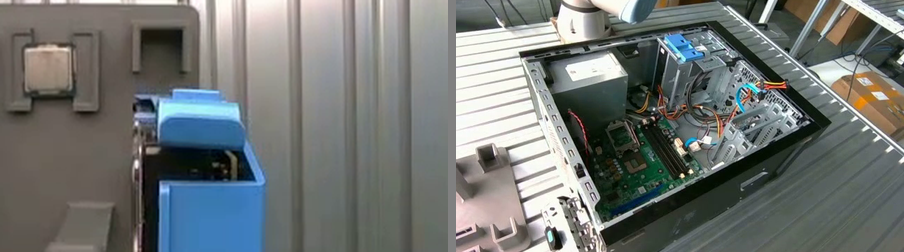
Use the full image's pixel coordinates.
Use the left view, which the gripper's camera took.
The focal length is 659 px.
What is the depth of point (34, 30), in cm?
46.3
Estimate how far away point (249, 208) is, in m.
0.12
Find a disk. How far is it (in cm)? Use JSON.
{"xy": [208, 203], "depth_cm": 12.0}
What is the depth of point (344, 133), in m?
0.48
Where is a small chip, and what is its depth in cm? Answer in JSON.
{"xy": [50, 68], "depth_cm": 45.5}
